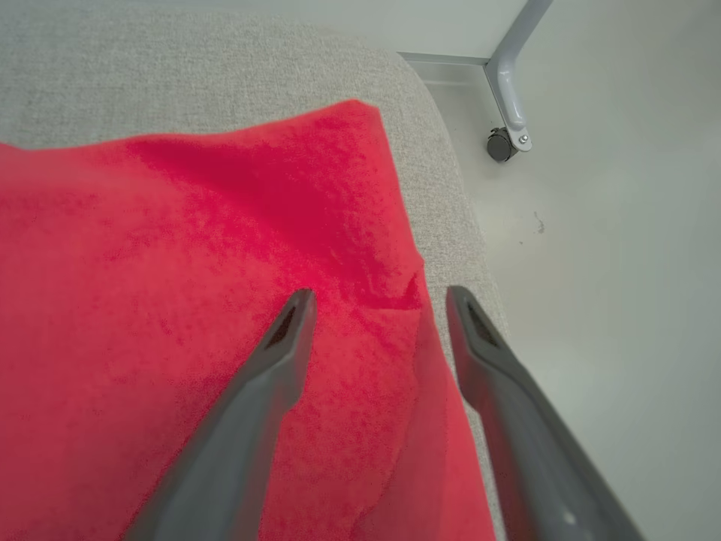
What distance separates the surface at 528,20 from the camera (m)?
Around 0.652 m.
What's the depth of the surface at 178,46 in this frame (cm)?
Around 20.7 cm.
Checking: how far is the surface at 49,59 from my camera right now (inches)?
Around 7.0 in.
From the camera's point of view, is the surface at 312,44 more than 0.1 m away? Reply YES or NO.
YES.
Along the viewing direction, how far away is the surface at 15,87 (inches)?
Around 6.6 in.
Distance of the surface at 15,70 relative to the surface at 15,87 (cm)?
Around 1.2 cm.
